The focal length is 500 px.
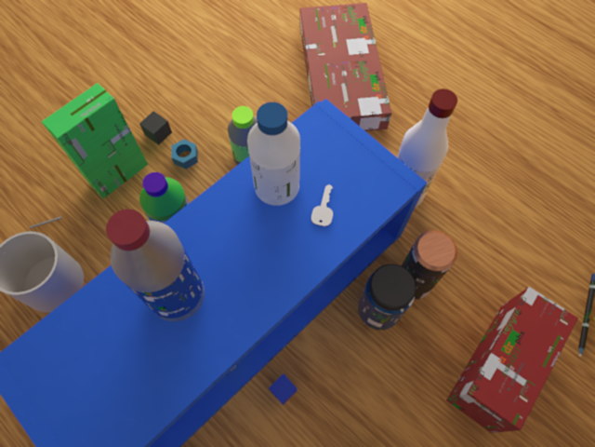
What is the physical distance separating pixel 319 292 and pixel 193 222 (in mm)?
218

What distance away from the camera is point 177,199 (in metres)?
0.673

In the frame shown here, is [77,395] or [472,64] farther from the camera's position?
[472,64]

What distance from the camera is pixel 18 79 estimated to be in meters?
0.881

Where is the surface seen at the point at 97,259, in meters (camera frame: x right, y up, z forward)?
(-0.297, -0.053, 0.744)

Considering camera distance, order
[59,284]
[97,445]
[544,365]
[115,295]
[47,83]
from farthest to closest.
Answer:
1. [47,83]
2. [59,284]
3. [544,365]
4. [115,295]
5. [97,445]

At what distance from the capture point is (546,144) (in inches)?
32.67

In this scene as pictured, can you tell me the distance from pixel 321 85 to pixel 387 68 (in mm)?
149

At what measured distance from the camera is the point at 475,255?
0.749m

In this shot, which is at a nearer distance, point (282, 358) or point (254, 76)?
point (282, 358)

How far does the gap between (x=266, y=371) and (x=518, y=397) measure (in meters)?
0.313

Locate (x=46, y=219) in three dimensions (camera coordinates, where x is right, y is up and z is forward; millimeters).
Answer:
(-385, 6, 771)

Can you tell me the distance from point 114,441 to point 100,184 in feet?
1.307

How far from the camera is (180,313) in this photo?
516 millimetres

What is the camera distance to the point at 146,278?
1.369ft

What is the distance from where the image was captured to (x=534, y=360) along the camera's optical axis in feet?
1.946

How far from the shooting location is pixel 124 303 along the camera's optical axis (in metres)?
0.546
